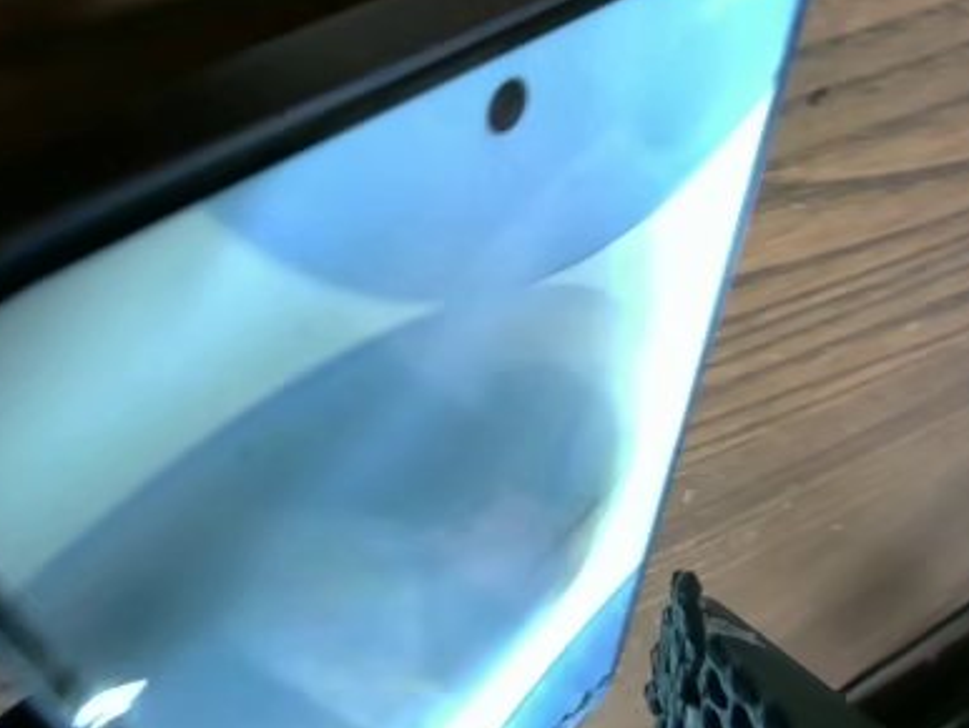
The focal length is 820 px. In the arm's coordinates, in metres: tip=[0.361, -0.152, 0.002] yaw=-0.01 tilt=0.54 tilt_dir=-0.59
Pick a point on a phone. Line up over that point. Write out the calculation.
Phone: pixel (257, 392)
Spot straight below the gripper: (433, 622)
Offset right in the picture ≈ -0.014 m
Offset up in the picture ≈ 0.048 m
Picture right, in the arm's axes = (cos(yaw), sin(yaw)) = (cos(-0.01), sin(-0.01)) = (1.000, -0.010)
Picture up, in the arm's axes = (-sin(yaw), cos(yaw)) = (0.010, 1.000)
Move = offset right × picture right + offset up × picture up = -0.014 × (1.000, -0.010) + 0.048 × (0.010, 1.000) = (-0.014, 0.048) m
Target = tip + move = (0.361, -0.152) + (-0.014, 0.048) = (0.347, -0.104) m
Length of the move = √((-0.014)² + 0.048²) = 0.050 m
Lined up to begin with (within 0.02 m)? 0.050 ≥ 0.02, so no
